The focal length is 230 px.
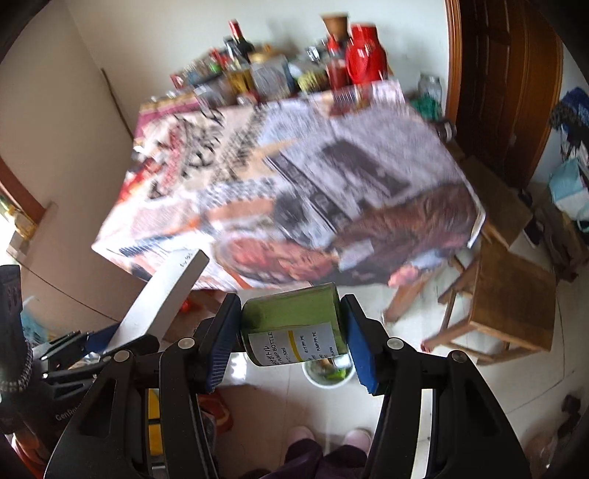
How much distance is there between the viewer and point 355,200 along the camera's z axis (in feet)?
0.934

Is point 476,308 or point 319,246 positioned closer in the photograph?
point 319,246

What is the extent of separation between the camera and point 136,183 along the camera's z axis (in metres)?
0.496

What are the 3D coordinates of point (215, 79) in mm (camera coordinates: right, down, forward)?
(-187, -428, 458)

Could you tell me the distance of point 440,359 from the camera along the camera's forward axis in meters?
0.063

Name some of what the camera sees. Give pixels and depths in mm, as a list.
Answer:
- bottles (280, 70): 478 mm

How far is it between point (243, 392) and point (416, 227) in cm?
93.6

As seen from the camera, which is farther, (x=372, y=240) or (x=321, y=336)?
(x=372, y=240)

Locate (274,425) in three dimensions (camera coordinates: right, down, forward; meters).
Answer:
(-0.054, 0.740, 0.712)

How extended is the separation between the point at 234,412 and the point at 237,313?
3.218ft

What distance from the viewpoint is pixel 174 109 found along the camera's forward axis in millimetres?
580

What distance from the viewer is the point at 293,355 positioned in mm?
103

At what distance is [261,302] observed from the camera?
4.59 inches

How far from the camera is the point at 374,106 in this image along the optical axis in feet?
1.394

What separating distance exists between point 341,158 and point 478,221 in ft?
0.753

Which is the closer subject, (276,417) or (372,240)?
(372,240)

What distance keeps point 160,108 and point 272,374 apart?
1.105 metres

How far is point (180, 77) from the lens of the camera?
692 millimetres
